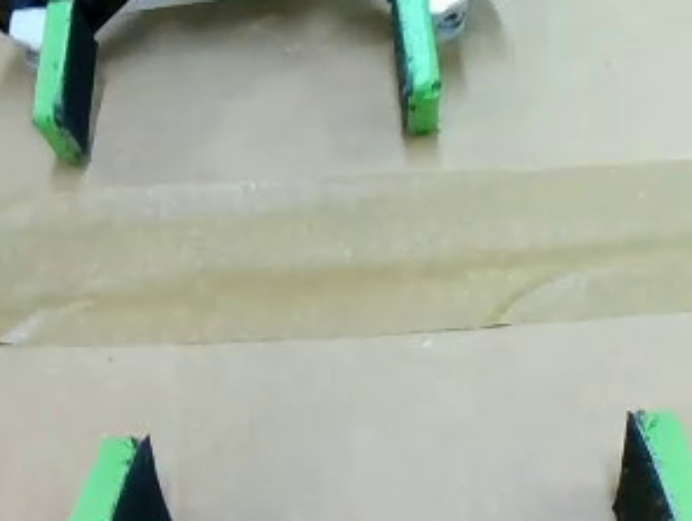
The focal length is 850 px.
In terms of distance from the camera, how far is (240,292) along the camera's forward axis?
0.567 ft

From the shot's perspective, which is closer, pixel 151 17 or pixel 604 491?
pixel 604 491

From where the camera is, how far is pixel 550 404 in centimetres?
15.1

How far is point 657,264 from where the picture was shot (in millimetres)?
168

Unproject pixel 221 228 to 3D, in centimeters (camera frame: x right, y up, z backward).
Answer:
(-2.7, 0.7, -18.4)

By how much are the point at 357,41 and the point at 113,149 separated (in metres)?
0.077

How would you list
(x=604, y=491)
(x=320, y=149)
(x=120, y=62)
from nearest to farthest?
1. (x=604, y=491)
2. (x=320, y=149)
3. (x=120, y=62)

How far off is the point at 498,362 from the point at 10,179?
0.414 feet

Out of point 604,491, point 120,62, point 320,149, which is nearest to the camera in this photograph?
point 604,491

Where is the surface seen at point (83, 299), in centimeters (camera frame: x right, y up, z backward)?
(-5.5, -0.9, -17.4)

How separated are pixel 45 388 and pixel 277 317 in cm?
4.8

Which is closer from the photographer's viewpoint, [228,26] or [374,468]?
[374,468]

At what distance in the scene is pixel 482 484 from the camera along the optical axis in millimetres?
142

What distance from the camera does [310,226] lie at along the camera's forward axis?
183 millimetres

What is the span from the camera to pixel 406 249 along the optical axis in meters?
0.176

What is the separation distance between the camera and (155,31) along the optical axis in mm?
252

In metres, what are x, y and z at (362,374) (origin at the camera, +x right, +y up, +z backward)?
(0.003, -0.021, -0.158)

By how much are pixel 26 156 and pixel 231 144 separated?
2.12 inches

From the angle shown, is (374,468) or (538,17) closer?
(374,468)

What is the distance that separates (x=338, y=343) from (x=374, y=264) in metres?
0.021

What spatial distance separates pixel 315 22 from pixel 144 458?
0.156m

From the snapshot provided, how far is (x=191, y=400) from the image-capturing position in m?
0.157

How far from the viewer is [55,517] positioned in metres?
0.143
